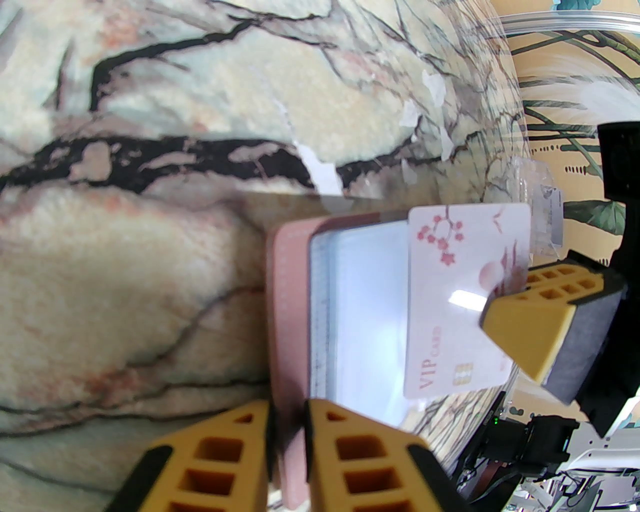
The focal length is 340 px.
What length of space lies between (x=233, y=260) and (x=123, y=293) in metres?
0.030

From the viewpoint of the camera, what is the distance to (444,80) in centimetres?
17.9

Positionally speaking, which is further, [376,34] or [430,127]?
[430,127]

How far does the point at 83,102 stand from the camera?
0.056m

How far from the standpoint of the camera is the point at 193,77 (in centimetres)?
7.3

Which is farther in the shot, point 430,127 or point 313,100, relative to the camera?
point 430,127

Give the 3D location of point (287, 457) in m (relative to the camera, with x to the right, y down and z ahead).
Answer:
(-0.001, 0.065, 0.087)

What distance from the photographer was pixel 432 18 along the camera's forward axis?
17.6 cm

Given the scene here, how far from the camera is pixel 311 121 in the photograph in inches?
3.97

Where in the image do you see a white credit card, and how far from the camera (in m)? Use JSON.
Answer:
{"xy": [466, 299], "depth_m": 0.116}

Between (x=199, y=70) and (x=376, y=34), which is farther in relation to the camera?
(x=376, y=34)

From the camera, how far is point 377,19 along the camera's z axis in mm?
127

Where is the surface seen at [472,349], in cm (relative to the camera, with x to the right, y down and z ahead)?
(7.7, 4.3, 12.0)

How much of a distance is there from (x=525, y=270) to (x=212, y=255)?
0.120 meters

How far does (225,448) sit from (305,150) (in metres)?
0.087

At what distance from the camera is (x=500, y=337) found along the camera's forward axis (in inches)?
4.29

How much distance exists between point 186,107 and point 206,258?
0.123ft

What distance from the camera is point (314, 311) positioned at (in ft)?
0.284
